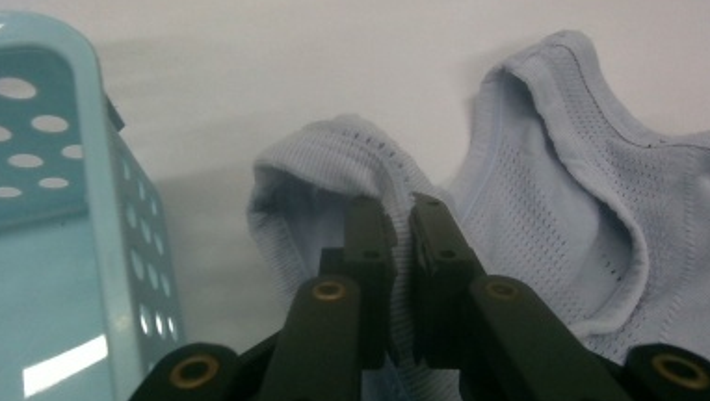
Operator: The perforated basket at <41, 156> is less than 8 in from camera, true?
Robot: Yep.
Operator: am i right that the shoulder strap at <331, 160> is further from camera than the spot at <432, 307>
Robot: Yep.
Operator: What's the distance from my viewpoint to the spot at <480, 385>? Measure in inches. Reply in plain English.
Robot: The camera is 2.6 in from the spot at <480, 385>.
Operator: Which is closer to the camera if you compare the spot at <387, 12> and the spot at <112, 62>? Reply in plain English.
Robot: The spot at <112, 62>, by the look of it.
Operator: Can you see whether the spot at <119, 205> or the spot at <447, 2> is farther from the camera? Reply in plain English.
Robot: The spot at <447, 2> sits farther back.
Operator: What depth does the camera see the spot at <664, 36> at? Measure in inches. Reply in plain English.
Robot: About 10.2 in from the camera.
